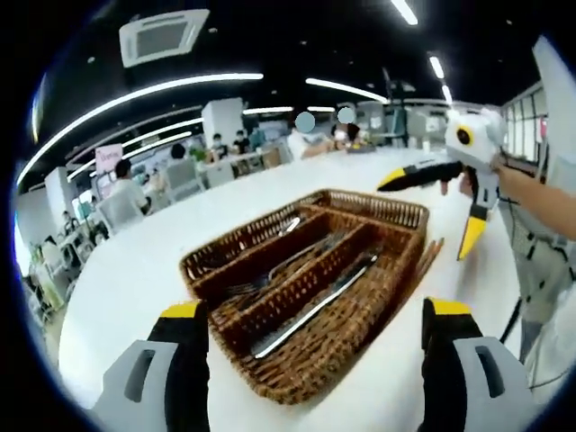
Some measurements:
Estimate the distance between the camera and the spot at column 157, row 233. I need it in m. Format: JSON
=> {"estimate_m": 0.481}
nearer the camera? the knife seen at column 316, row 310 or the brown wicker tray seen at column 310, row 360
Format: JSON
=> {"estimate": "brown wicker tray"}
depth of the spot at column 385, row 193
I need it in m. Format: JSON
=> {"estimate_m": 0.508}
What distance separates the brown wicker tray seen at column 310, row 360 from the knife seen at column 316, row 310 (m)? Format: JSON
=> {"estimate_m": 0.064}
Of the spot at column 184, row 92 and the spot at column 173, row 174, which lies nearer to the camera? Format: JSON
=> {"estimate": "spot at column 173, row 174"}
